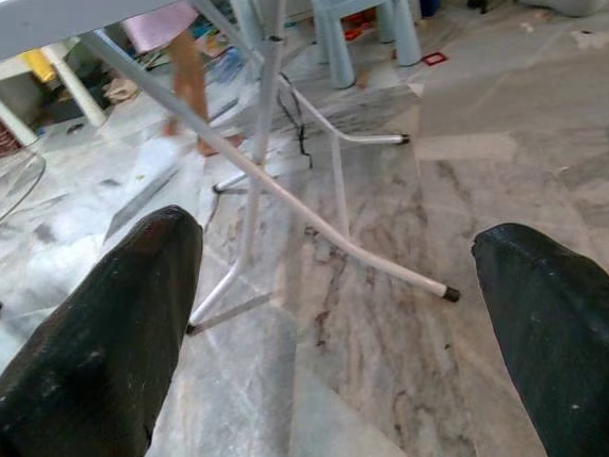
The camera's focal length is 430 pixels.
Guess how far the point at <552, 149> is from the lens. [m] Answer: 1.058 m.
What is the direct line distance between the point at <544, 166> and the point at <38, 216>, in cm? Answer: 164.7 cm.
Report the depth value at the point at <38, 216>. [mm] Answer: 1570 mm.
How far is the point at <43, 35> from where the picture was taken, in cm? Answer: 40.6 cm.
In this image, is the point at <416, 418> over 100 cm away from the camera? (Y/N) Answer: N.
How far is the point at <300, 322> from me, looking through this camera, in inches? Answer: 37.5 in.
